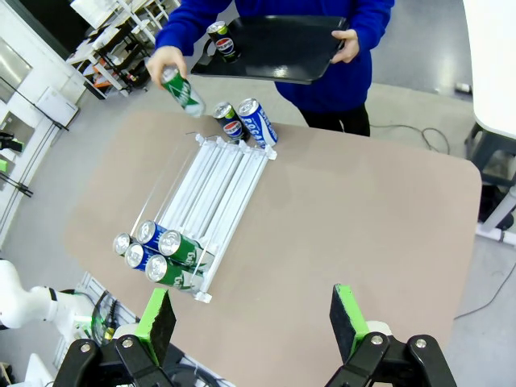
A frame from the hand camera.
Which side of the photo is the blue hoodie not on, right or left?

Left

With sorted(objs, key=lambda o: o.x), would the blue hoodie appear before or after a detection at the image's centre column?

After

